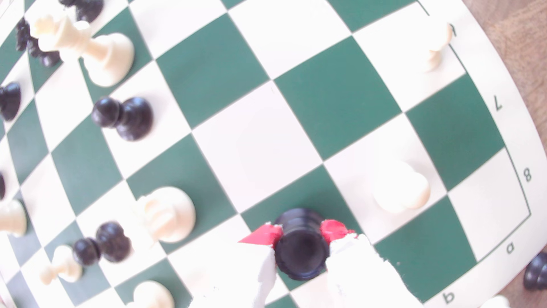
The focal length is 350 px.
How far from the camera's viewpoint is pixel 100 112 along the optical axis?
10.6cm

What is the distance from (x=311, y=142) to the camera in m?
0.131

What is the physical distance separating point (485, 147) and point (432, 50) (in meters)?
0.049

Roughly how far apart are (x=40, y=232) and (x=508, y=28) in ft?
0.869

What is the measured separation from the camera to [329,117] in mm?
131

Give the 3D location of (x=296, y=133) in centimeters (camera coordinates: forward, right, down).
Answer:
(13.1, 0.3, -1.0)

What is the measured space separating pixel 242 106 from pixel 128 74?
5.6cm

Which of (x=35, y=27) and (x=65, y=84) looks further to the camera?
(x=65, y=84)

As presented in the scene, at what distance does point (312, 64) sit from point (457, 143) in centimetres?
6.6

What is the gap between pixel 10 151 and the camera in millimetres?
141

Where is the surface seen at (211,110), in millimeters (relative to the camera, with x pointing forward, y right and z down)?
(133, -29, -20)

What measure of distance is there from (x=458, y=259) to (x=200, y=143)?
0.116 m

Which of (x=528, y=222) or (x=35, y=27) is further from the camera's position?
(x=528, y=222)

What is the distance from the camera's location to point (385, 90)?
0.425 ft

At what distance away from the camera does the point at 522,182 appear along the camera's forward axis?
0.124m

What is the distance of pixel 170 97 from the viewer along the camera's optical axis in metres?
0.135

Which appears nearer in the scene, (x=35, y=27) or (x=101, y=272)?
(x=35, y=27)

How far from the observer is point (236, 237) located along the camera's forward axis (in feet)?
0.432

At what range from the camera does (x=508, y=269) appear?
0.123 metres

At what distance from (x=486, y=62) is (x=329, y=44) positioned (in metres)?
0.072

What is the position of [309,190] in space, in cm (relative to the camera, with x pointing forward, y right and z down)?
(13.1, 0.8, 1.1)
